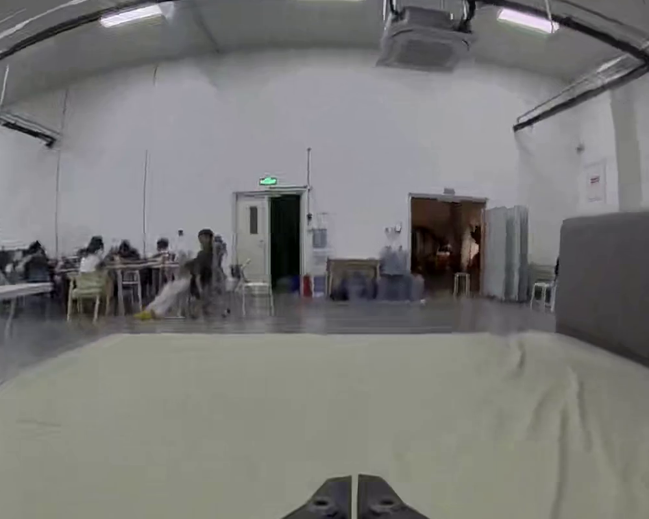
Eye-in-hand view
Input: The surface at <583, 95> is how far from the camera? No need to be exact.
Output: 4.9 meters
Input: Compute the norm of the vector from the surface at <451, 258> to the surface at <341, 224>. No need to be exact.
Output: 2.6 meters
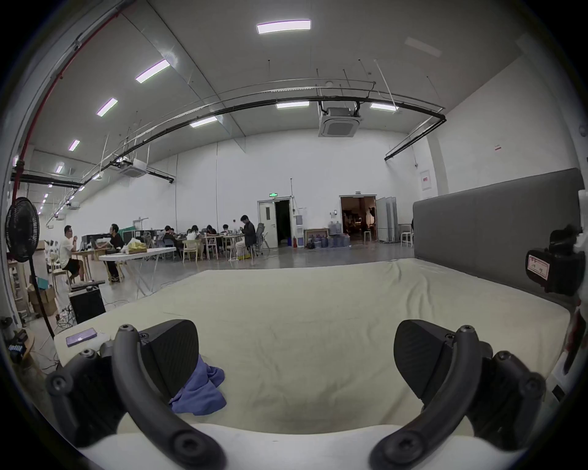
Input: The surface at <398, 300> is how far from the camera? No need to be exact.
Output: 0.6 meters
Input: Compute the norm of the vector from the surface at <405, 118> to the surface at <398, 300>. No need to be exact.
Output: 8.3 meters
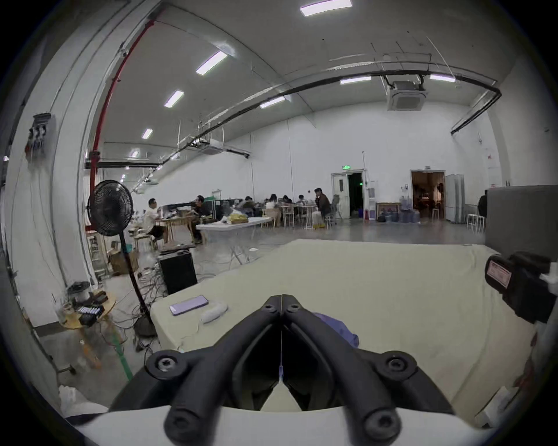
Input: The surface at <380, 194> is how far from the camera? No need to be exact.
Output: 5.9 meters
Input: Compute the norm of the vector from the surface at <376, 163> to the surface at <266, 83>. No need to be exact.
Output: 5.2 meters
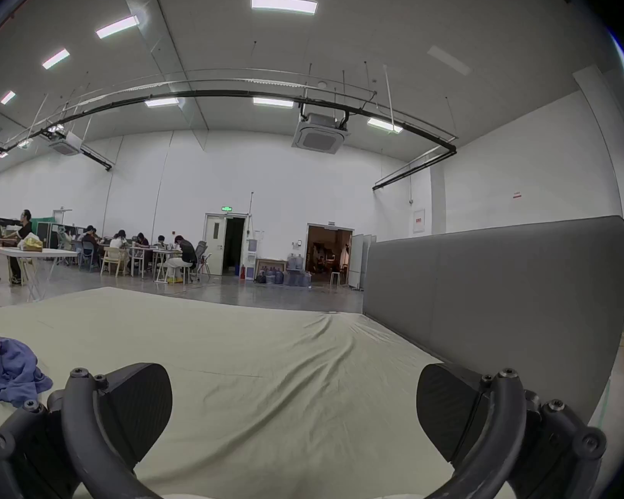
Input: The surface at <308, 296> is how far from the camera? No need to be exact.
Output: 5.2 meters
Input: Compute the norm of the vector from the surface at <141, 294> to the surface at <302, 199>. No need to be exact.
Output: 6.6 meters
